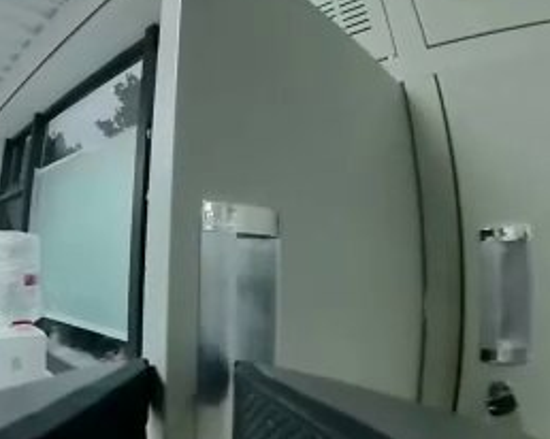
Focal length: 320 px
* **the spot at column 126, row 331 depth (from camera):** 155 cm
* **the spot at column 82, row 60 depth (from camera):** 186 cm
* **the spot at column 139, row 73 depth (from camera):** 177 cm
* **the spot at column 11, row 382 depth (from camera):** 107 cm
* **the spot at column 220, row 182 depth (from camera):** 12 cm
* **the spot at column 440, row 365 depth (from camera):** 26 cm
